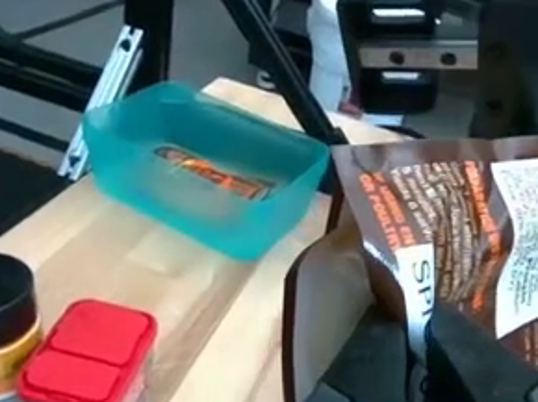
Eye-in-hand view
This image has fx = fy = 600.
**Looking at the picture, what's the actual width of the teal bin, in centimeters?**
20.0

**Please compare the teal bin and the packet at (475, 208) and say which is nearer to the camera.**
packet

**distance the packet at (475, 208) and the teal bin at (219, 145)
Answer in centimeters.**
50.5

